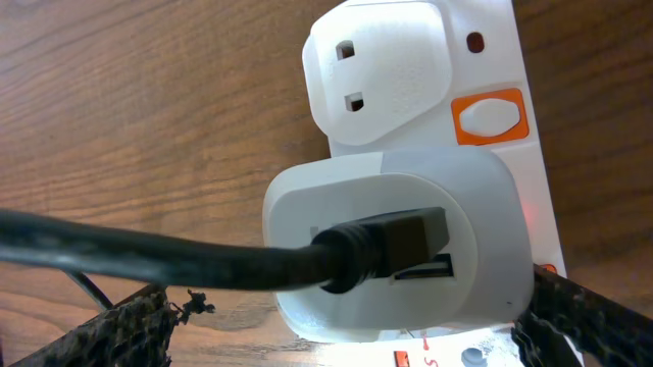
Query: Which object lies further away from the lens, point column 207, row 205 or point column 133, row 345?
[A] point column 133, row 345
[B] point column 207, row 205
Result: B
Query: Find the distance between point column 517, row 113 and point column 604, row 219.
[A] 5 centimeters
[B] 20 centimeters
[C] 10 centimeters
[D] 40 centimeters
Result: A
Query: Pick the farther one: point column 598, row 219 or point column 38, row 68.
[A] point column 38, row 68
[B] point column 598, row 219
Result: A
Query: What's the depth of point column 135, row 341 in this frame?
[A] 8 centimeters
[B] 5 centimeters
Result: A
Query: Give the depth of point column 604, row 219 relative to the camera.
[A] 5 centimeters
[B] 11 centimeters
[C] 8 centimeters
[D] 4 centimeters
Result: B
